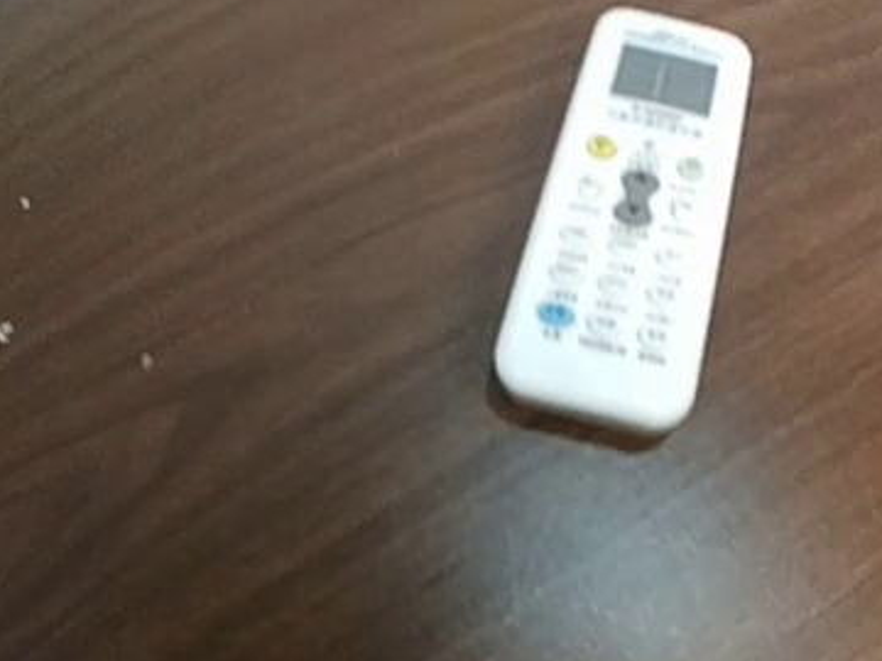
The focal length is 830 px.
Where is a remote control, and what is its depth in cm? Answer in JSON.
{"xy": [601, 339], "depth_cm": 19.8}
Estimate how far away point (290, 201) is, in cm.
23.0
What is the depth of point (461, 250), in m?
0.23
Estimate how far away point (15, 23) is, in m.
0.25
